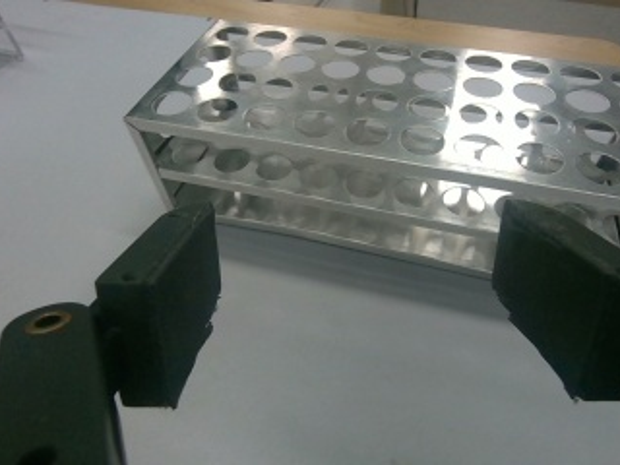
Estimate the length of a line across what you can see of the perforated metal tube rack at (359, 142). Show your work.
Actual size ≈ 11.5 cm
Edges: (415, 260), (440, 48)
Size in pixels = √((440 − 415)² + (260 − 48)²) = 213 px
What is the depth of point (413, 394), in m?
0.181
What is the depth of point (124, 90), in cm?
33.9
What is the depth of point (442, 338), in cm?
19.8
